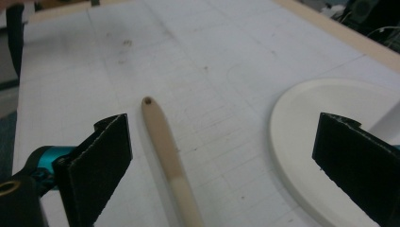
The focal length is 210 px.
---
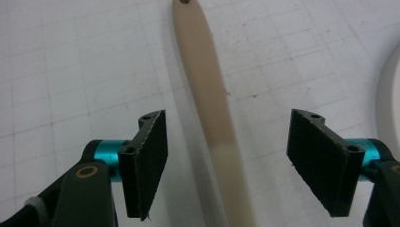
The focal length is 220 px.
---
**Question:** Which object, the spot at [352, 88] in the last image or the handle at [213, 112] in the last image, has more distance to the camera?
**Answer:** spot at [352, 88] in the last image

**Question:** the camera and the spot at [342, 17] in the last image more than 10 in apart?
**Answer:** no

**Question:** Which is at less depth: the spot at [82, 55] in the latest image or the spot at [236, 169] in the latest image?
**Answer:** spot at [236, 169] in the latest image

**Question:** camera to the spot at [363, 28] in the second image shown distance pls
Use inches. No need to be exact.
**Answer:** 7

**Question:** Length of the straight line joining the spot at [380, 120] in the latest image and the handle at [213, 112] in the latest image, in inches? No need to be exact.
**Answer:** 4

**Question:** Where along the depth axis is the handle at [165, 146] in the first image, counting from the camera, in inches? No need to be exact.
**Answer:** 8

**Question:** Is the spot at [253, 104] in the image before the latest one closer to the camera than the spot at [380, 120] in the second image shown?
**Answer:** no

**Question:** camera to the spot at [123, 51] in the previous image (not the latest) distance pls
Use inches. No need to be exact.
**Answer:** 14

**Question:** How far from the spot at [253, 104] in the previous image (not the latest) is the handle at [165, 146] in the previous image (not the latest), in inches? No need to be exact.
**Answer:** 5

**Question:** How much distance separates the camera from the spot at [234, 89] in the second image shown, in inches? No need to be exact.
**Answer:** 6

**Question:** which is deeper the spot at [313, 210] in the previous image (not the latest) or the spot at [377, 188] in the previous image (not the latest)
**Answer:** spot at [313, 210] in the previous image (not the latest)

